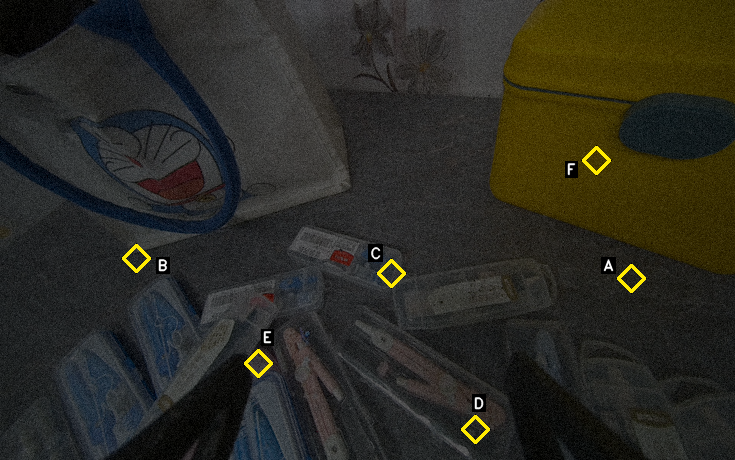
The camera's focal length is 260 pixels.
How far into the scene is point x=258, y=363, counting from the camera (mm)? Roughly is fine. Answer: 232 millimetres
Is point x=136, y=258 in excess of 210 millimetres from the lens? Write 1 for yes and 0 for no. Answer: 1
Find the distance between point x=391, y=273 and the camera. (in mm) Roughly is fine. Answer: 256 millimetres
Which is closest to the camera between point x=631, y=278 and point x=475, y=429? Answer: Point x=475, y=429
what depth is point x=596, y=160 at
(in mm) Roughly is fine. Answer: 190 millimetres
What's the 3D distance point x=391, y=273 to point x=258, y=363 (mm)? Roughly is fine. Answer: 143 millimetres
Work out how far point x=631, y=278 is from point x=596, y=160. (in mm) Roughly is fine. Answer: 106 millimetres
